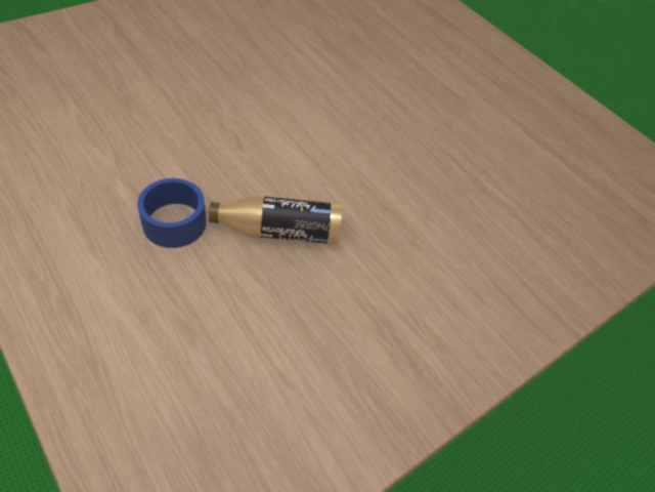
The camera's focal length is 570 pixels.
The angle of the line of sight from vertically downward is 38°.
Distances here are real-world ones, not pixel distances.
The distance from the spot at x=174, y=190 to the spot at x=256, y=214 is 13.8cm.
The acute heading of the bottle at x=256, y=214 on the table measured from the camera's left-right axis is 2°.
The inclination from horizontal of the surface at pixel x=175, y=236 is 90°.
